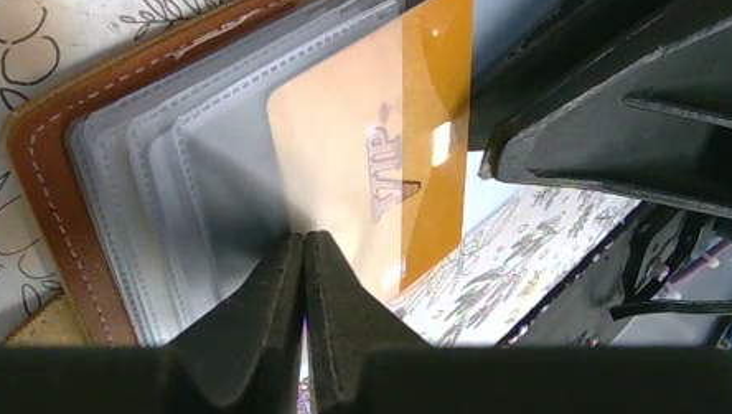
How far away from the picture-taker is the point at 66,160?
107 millimetres

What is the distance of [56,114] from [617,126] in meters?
0.124

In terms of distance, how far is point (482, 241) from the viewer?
25.3cm

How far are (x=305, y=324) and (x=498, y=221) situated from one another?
0.171 metres

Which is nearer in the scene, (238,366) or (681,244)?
(238,366)

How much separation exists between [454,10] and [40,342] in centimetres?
10.5

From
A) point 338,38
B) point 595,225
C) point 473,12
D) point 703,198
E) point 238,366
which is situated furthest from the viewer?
point 595,225

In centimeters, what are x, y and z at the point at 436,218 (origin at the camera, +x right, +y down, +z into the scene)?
(1.8, 0.3, 18.8)

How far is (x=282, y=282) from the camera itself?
4.33 inches

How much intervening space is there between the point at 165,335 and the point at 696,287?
1.583 feet

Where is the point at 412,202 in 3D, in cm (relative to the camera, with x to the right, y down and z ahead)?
(1.1, -0.1, 17.4)

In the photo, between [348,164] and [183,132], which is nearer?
[183,132]

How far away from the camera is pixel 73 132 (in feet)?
0.343

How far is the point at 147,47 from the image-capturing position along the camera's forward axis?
11.2 centimetres

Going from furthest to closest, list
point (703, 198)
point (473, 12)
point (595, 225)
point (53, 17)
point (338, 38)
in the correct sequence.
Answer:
1. point (595, 225)
2. point (703, 198)
3. point (473, 12)
4. point (338, 38)
5. point (53, 17)

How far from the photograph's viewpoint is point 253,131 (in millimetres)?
125

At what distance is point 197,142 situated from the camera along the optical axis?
0.384 feet

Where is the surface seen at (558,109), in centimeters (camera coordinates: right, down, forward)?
(4.2, -2.1, 15.7)

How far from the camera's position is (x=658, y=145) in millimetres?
180

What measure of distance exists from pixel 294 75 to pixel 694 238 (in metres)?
0.354

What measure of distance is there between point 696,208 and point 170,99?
0.140 m

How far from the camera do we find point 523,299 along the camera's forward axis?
31.7 centimetres

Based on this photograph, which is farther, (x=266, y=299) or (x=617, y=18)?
(x=617, y=18)
